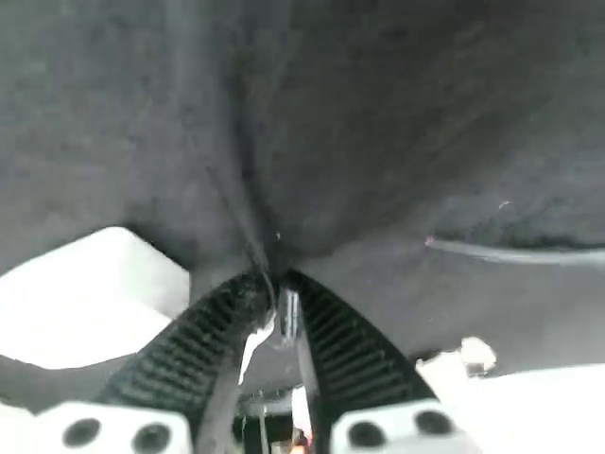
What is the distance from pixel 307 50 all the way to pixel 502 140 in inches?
2.23

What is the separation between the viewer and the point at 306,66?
0.258 feet

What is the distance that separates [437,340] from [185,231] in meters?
0.16

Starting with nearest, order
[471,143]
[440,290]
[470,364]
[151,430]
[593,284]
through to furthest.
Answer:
[151,430], [471,143], [440,290], [593,284], [470,364]

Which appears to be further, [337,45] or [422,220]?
[422,220]

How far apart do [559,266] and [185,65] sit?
0.514 ft

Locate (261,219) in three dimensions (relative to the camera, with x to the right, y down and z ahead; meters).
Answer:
(-0.009, 0.000, 0.110)

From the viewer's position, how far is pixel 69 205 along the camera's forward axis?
9.8cm

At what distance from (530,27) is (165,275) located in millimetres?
100

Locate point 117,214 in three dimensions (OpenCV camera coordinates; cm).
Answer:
(-4.3, -0.2, 10.3)

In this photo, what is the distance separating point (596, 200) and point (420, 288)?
0.06 meters

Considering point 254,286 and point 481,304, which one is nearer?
point 254,286

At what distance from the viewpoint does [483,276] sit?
0.529 ft

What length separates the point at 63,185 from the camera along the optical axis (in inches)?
3.65

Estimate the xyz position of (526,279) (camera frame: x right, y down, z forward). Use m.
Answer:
(0.090, 0.023, 0.170)

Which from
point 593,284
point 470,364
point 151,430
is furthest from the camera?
point 470,364

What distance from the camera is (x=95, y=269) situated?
102mm

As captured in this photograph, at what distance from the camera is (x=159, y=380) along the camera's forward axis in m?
0.09

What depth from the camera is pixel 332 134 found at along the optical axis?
0.09m

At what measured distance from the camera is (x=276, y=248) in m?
0.12

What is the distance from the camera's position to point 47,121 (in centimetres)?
7.9

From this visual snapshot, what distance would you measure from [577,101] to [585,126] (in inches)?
0.43

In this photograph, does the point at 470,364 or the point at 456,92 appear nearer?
the point at 456,92
